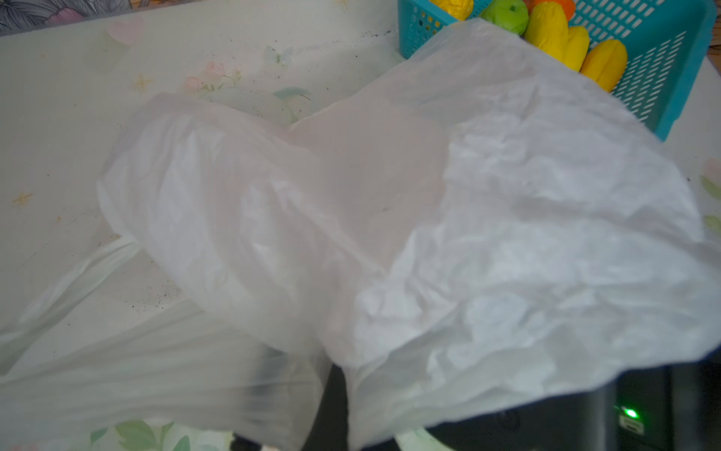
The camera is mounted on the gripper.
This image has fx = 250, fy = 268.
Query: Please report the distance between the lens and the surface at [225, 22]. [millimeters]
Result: Approximately 400 millimeters.
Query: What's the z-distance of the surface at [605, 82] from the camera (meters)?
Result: Approximately 0.35 meters.
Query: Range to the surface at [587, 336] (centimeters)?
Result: Approximately 6 centimeters.
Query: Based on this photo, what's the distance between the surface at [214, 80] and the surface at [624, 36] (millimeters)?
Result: Approximately 609 millimeters.
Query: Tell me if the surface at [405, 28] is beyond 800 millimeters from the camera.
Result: No.
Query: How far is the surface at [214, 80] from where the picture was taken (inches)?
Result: Approximately 15 inches.
